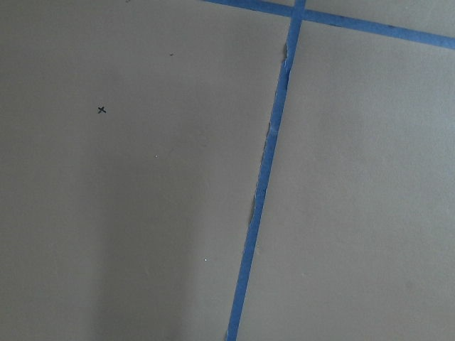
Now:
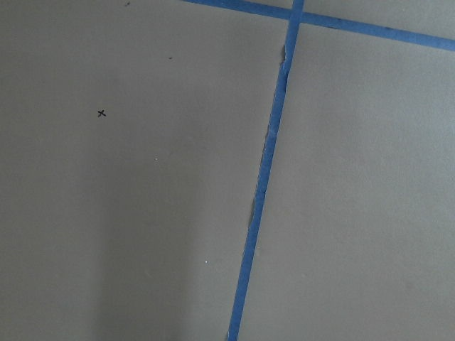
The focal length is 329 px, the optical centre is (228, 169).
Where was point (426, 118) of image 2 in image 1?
[428, 118]
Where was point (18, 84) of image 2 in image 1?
[18, 80]
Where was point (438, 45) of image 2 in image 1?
[441, 43]
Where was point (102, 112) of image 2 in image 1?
[102, 109]
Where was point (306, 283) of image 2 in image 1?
[306, 282]
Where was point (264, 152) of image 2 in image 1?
[264, 150]
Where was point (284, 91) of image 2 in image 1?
[285, 89]
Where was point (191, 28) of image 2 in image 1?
[192, 24]
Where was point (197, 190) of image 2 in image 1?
[197, 188]
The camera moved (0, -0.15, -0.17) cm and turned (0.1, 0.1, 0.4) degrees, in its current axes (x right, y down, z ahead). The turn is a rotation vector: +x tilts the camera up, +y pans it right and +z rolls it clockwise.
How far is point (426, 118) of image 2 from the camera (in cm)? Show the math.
In image 1: (428, 118)
Lens distortion: small
Corrected for the turn = (428, 118) rotated by (-0.1, -0.1, -0.4) degrees = (427, 117)
Parallax in x = 427 − 426 = 1 px, too small to triangulate
Depth by eye ≈ 31.8 cm
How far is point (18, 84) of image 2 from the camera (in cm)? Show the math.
In image 1: (18, 80)
Lens distortion: small
Corrected for the turn = (18, 80) rotated by (-0.1, -0.1, -0.4) degrees = (17, 82)
Parallax in y = 82 − 84 = -2 px, too small to triangulate
Depth by eye ≈ 32.0 cm
